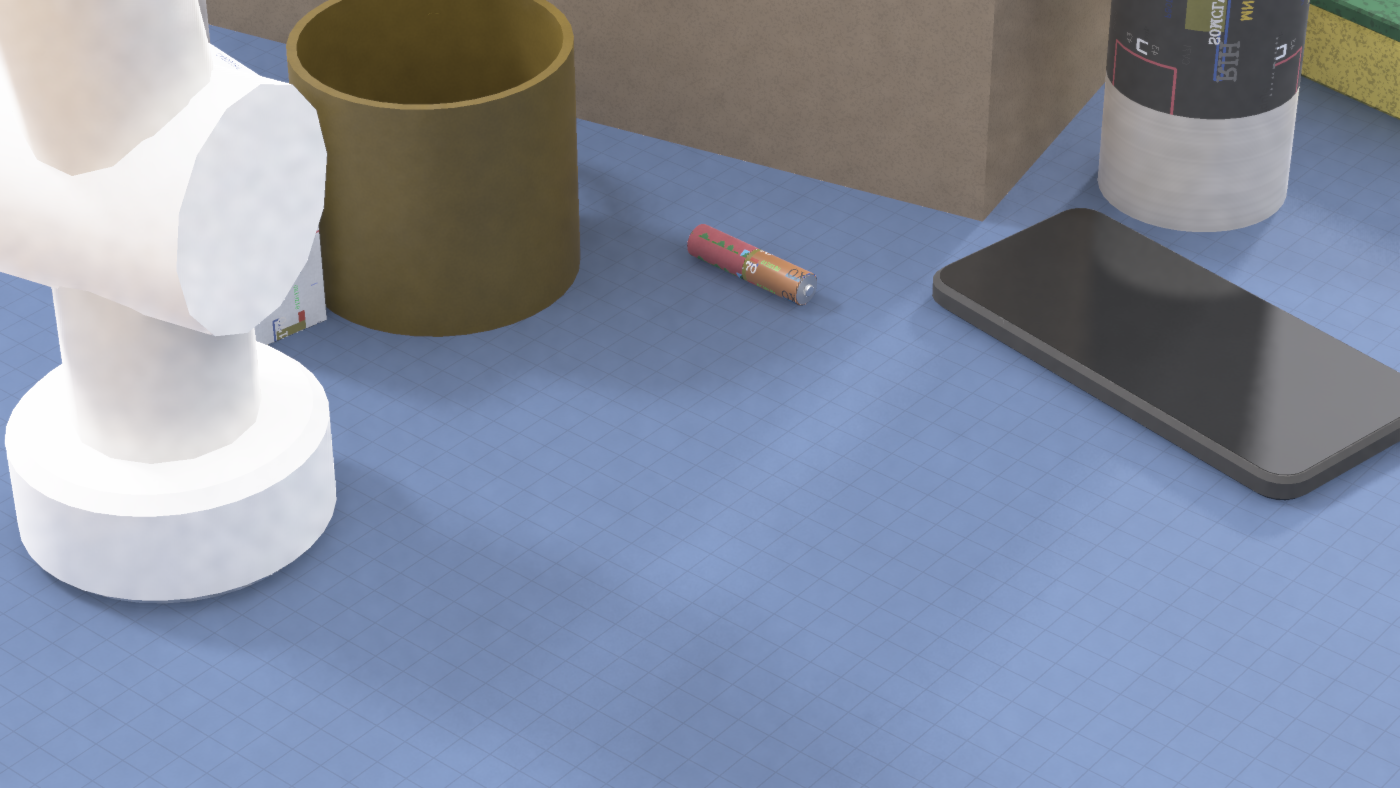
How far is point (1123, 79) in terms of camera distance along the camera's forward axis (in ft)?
3.093

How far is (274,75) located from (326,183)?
163mm

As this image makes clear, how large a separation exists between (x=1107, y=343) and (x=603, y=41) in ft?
0.690

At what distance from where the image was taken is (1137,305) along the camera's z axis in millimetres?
904

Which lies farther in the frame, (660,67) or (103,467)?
(660,67)

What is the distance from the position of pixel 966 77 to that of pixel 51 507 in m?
0.315

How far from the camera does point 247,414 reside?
80.3 centimetres

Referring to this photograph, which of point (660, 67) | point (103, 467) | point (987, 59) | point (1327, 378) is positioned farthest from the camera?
point (660, 67)

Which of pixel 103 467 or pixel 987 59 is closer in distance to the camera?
pixel 103 467

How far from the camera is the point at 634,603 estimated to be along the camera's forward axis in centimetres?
79.9

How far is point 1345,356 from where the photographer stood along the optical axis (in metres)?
0.880

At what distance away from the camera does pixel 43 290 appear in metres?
0.929

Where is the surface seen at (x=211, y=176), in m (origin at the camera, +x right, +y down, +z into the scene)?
(-0.118, -0.052, 0.738)

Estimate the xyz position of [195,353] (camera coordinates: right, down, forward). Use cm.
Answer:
(-12.8, -1.0, 77.8)

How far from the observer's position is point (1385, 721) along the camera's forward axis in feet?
2.488

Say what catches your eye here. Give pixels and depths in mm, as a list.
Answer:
- battery (752, 264): 923 mm
- mug (446, 173): 876 mm

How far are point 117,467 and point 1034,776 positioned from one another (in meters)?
0.248

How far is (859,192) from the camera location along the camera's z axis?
976 millimetres
